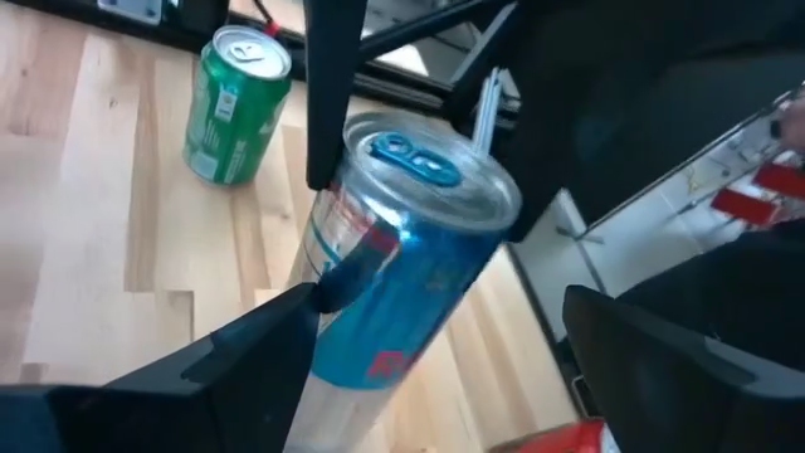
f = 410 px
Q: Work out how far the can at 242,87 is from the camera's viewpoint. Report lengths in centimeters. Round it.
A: About 28 centimeters from the camera.
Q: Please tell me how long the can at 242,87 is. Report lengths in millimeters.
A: Roughly 127 millimeters at its longest.
